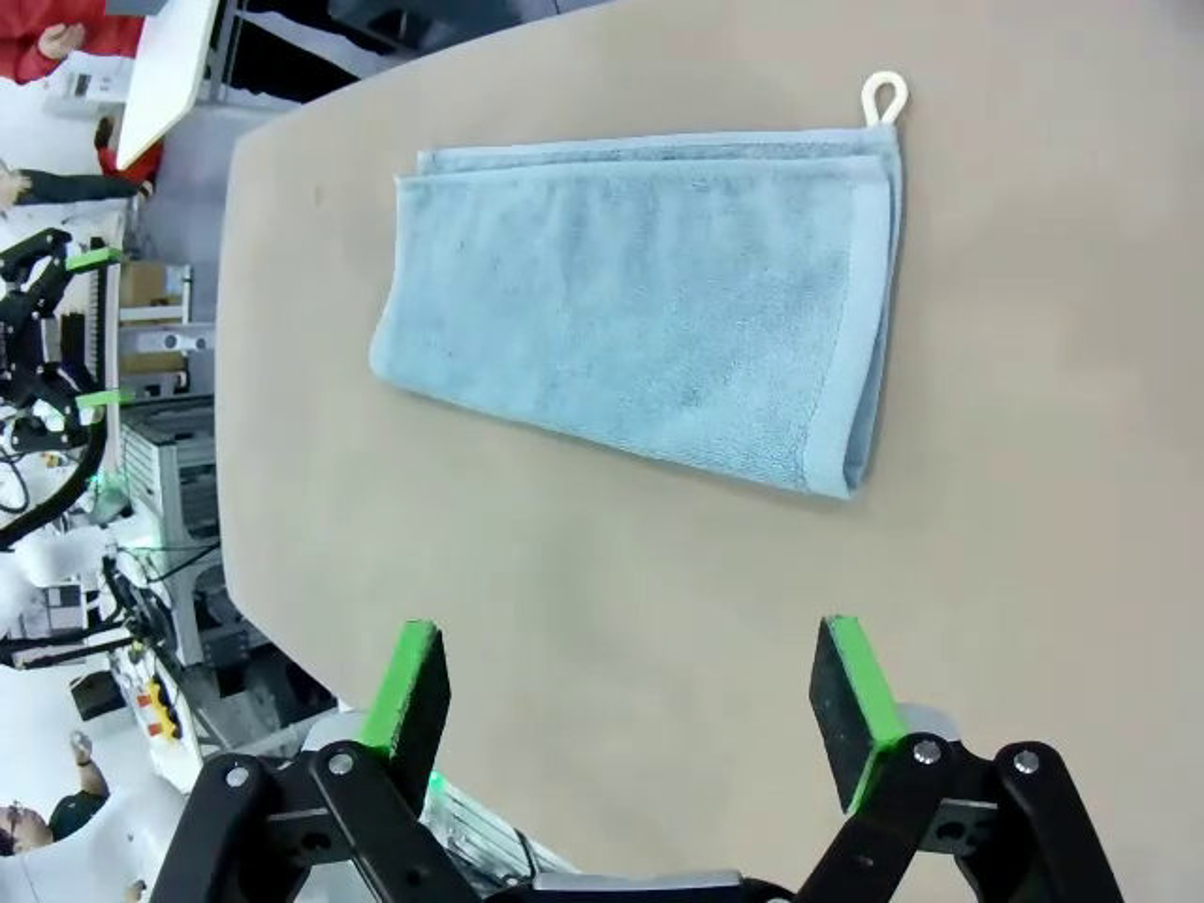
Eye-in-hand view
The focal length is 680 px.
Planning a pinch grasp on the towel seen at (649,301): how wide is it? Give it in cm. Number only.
18

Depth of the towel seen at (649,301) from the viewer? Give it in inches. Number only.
14

